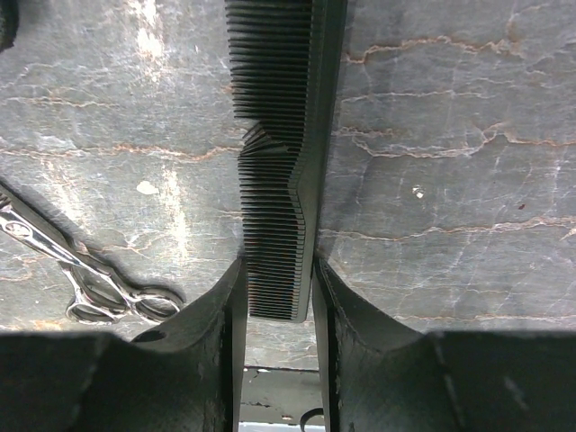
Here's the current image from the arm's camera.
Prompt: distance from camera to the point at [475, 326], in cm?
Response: 19

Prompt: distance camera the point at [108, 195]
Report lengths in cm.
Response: 12

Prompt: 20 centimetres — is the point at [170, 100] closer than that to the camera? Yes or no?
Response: Yes.

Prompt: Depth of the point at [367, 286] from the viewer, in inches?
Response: 6

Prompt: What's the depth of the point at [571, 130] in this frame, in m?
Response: 0.10

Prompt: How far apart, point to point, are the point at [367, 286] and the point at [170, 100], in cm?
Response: 11

